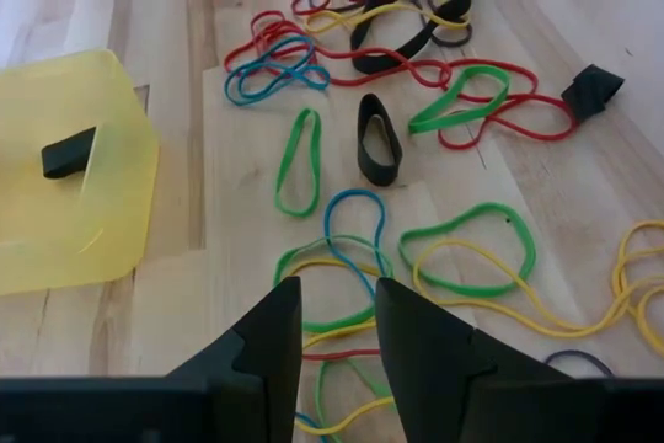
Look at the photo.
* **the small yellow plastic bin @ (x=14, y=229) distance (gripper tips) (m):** 0.25
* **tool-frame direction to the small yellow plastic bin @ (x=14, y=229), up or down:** down
